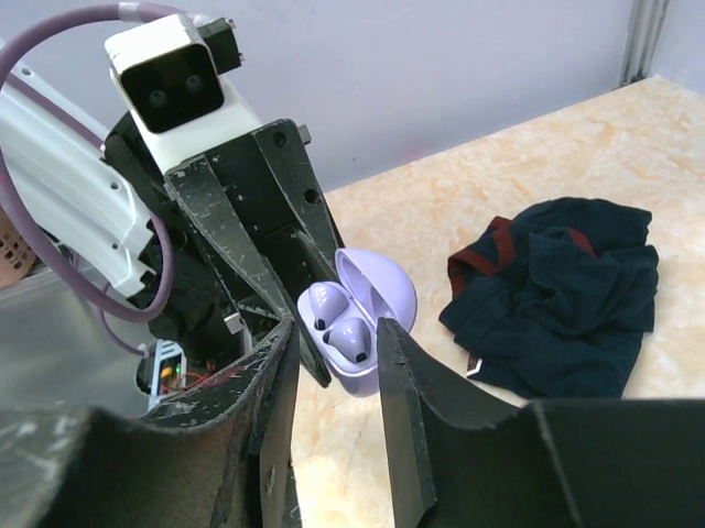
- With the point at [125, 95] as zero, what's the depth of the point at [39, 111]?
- 0.110 m
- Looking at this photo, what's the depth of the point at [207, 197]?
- 0.199 m
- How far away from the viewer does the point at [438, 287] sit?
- 0.514 m
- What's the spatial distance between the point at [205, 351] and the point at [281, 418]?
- 0.420 m
